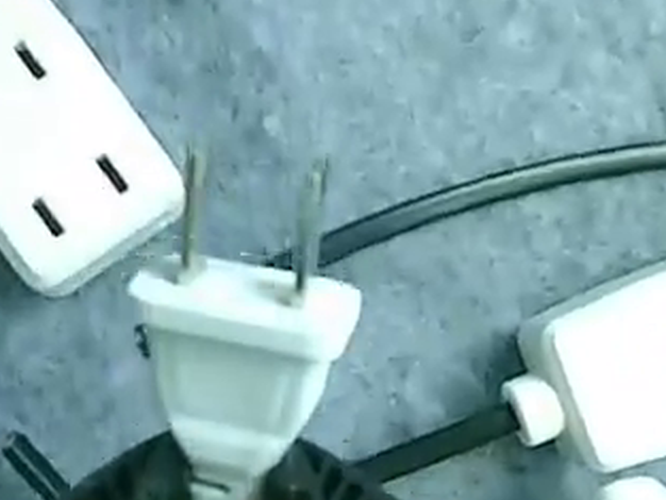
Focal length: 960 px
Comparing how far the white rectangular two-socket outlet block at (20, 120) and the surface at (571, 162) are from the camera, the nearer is the white rectangular two-socket outlet block at (20, 120).
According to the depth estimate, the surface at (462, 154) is 7.2 in from the camera.
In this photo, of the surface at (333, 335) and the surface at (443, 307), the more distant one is the surface at (443, 307).
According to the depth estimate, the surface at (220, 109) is 6.9 in from the camera.
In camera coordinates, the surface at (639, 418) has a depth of 6.4 in.
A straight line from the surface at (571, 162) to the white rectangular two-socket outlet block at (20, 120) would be 4.0 in long.
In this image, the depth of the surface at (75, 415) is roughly 6.6 in.
